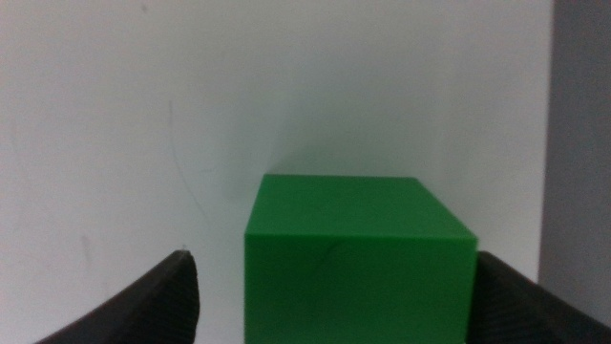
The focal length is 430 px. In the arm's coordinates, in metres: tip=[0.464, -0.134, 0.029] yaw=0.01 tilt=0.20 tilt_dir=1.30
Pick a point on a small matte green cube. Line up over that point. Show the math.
Small matte green cube: pixel (358, 258)
Spot straight below the gripper: (325, 290)
Error right in the image ≈ 0.004 m
Error up in the image ≈ 0.018 m
Image right, in the arm's axes = (cos(yaw), sin(yaw)) = (cos(0.01), sin(0.01)) = (1.000, 0.010)
Image up, in the arm's axes = (-sin(yaw), cos(yaw)) = (-0.010, 1.000)
Move = error right × image right + error up × image up = 0.004 × (1.000, 0.010) + 0.018 × (-0.010, 1.000) = (0.004, 0.018) m
Goal = tip + move = (0.464, -0.134) + (0.004, 0.018) = (0.468, -0.116) m
Distance to move = √(0.004² + 0.018²) = 0.018 m
Already lined up (within 0.02 m)? 0.018 < 0.02, so yes
